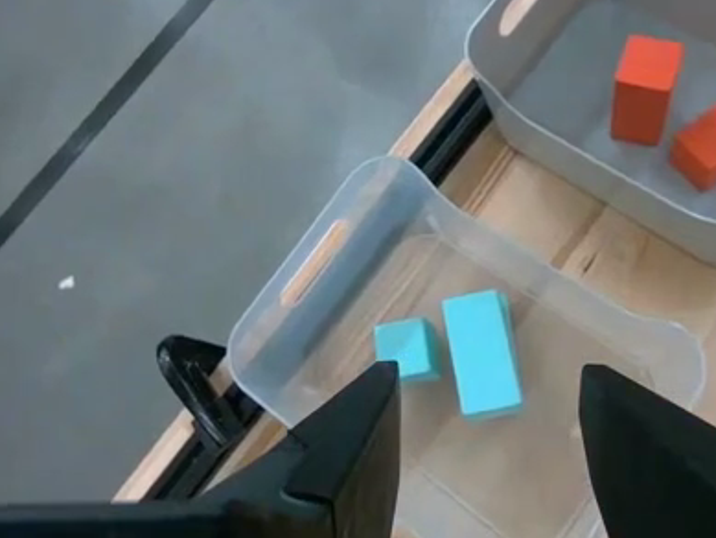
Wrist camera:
Input: What's nearer the camera in this picture, the spot at pixel (91, 371) or the spot at pixel (634, 87)?
Output: The spot at pixel (634, 87)
Input: I need to know: is the spot at pixel (133, 96) nearer the camera than the spot at pixel (427, 365) is? (yes/no)
Output: No
Input: How much deeper does the spot at pixel (341, 80) sit in the image than the spot at pixel (700, 45), in cm? A rough figure will do.
Output: 116 centimetres
Input: I'm wondering how far the spot at pixel (91, 371) is from the spot at pixel (634, 87). Give it in cm. A rough figure will do.
Output: 144 centimetres
Input: Depth of the spot at pixel (658, 135) from the viewer, in cm? A rough figure will do.
Output: 32 centimetres
Input: How far is the spot at pixel (133, 96) located from the spot at pixel (341, 80), in cm? A rough figure will do.
Output: 58 centimetres
Input: Length of the straight line joining the spot at pixel (658, 135) and the spot at pixel (427, 365), in cm? A rough figure will do.
Output: 19 centimetres
